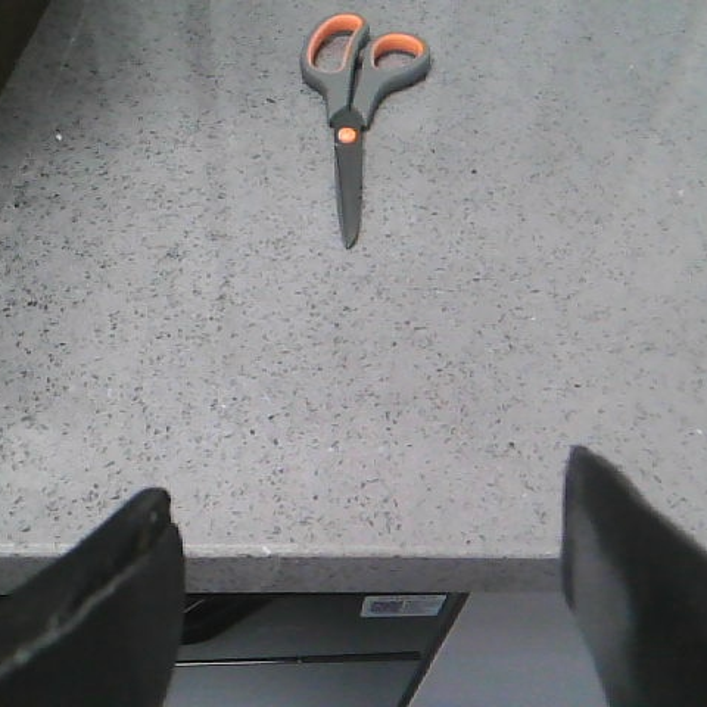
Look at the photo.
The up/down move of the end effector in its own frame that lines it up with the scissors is 5.5 cm up.
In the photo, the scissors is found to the left of the gripper.
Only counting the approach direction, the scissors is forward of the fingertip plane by 35.2 cm.
